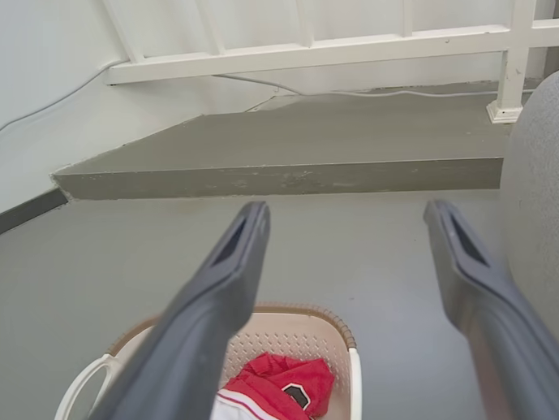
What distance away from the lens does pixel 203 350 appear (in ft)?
0.24

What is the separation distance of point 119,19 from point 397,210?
2.189ft

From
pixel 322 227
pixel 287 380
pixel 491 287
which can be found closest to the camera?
pixel 491 287

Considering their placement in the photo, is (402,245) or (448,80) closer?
(402,245)

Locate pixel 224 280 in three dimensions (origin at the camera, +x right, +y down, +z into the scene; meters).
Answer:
(-0.011, 0.014, 0.083)

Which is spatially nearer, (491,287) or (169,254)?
(491,287)

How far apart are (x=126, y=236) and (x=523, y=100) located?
2.775ft

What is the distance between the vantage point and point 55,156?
0.93 metres

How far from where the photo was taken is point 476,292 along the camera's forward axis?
7.7 centimetres

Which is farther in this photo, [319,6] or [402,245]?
[319,6]

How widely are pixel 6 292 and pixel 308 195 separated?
1.916 feet

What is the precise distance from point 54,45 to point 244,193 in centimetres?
47.3

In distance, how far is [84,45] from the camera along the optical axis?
83.7 cm

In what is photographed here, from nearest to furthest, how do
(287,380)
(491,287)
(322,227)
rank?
(491,287) → (287,380) → (322,227)

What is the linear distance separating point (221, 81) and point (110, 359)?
720 mm

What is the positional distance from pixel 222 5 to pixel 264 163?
1.455 ft

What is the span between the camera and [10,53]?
2.585 feet

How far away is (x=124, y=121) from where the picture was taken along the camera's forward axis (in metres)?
0.96

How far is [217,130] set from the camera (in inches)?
37.50

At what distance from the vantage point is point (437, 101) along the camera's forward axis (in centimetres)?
83.7

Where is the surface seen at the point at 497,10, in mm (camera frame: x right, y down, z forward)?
(487, -445, 805)

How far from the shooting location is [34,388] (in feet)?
2.06

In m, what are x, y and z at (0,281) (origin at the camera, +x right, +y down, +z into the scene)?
(-0.526, 0.134, 0.825)
